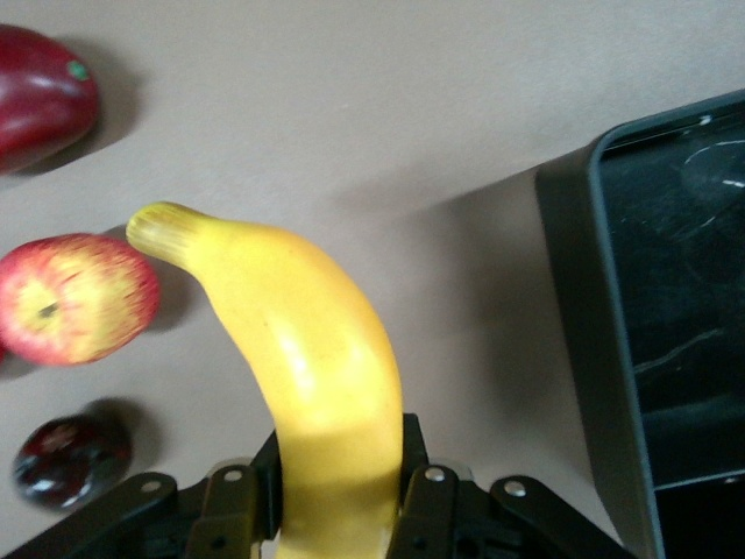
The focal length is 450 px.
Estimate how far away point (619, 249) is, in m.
0.260
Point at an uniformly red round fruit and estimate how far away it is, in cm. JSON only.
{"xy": [48, 86], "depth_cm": 21.7}
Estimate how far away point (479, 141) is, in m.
0.253
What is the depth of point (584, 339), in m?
0.226
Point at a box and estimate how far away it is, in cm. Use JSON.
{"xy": [643, 209], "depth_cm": 25.4}
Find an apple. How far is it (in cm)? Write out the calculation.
Location: (78, 291)
Opposite edges: (79, 233), (79, 363)
Span in pixels = 363 − 233 = 130 px
Actual span ≈ 6.8 cm
Distance = focal length × actual span ÷ span in pixels = 450 × 6.8 ÷ 130 = 23.5 cm
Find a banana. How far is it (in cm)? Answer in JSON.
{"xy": [309, 332], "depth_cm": 11.5}
